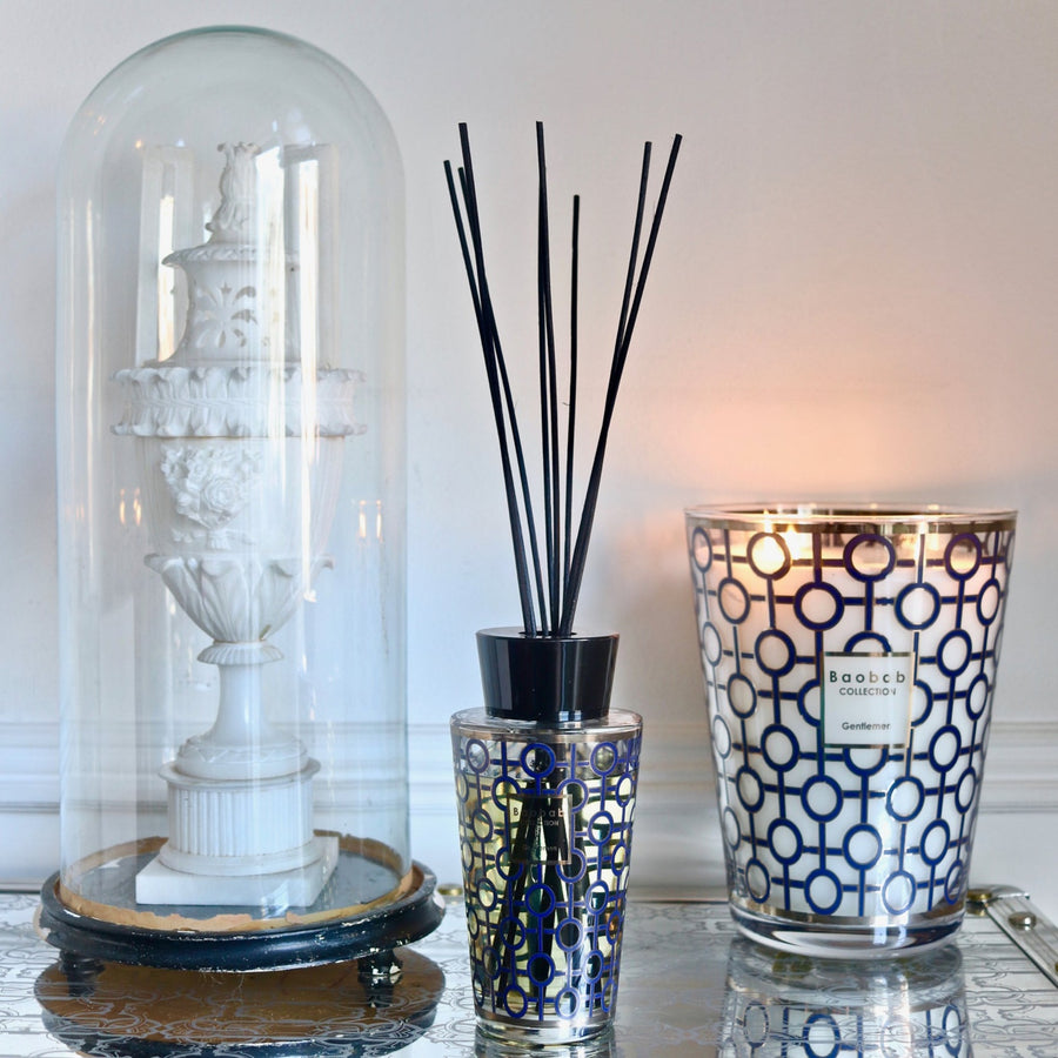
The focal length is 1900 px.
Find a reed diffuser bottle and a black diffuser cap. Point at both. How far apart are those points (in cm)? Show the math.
Reed diffuser bottle: pixel (544, 703), depth: about 92.8 cm
Black diffuser cap: pixel (546, 675), depth: about 92.6 cm
Offset across the image: about 1.4 cm
Depth offset = 92.8 - 92.6 = 0.2 cm
Straight-line distance = sqrt(offset across the image^2 + depth offset^2) = sqrt(1.4^2 + 0.2^2) = 1.4 cm
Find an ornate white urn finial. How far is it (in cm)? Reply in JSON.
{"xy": [238, 554], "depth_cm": 99.0}
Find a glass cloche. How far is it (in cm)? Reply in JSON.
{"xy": [234, 514], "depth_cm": 98.7}
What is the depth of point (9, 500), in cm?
116.5
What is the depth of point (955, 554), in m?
1.000
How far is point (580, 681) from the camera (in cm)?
93.2
